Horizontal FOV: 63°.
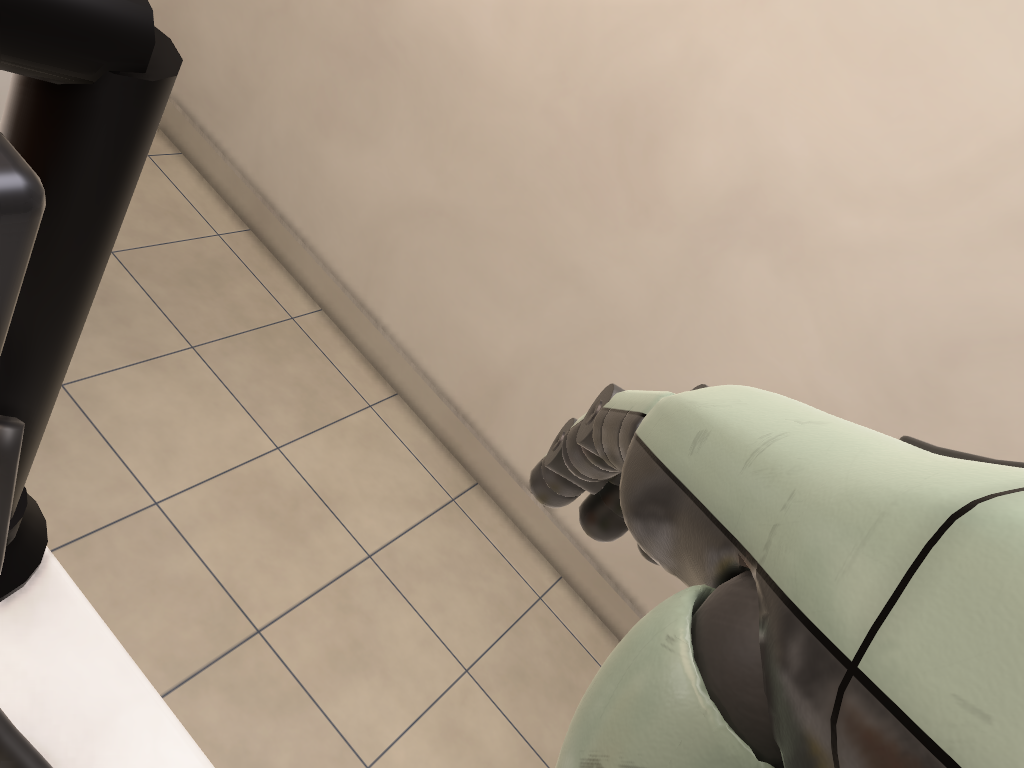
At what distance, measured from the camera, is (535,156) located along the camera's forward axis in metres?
1.75

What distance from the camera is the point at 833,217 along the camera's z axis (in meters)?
1.48

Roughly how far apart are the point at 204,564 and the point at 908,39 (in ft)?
4.86

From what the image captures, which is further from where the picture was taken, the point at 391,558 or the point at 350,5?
the point at 350,5

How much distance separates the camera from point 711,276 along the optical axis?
1622 millimetres

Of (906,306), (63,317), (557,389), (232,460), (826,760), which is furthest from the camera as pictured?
(557,389)

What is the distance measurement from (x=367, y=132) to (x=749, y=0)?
35.38 inches

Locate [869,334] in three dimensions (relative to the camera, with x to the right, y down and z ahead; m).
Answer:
(0.638, -0.088, 1.502)

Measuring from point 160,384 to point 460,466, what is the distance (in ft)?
2.33

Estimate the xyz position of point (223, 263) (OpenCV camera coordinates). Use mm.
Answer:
(-709, -296, 2068)

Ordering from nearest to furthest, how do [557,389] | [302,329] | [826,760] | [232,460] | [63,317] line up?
[826,760] → [63,317] → [232,460] → [557,389] → [302,329]

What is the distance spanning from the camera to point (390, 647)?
160.6cm

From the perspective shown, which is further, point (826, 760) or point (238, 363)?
point (238, 363)

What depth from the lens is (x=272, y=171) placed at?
213.7 cm

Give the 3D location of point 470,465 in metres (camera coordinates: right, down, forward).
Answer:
(-0.101, 0.198, 2.047)

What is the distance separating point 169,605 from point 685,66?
131.3 cm

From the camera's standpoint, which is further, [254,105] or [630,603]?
[254,105]

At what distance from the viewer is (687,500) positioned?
108 mm

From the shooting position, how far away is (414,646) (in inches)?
64.46

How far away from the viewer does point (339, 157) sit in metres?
2.01

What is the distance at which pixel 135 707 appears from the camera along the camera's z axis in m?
0.45

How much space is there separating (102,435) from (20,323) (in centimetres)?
136.1

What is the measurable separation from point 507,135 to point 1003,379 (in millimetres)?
1041
